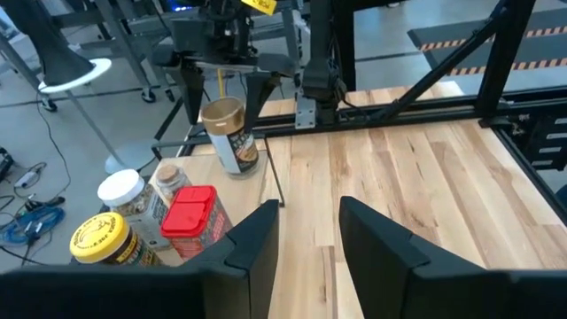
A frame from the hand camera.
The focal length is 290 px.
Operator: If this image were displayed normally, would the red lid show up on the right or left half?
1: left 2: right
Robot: 1
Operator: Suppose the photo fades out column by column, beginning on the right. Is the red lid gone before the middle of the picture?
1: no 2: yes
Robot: 1
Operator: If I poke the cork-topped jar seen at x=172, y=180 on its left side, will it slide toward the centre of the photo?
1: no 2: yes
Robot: 2
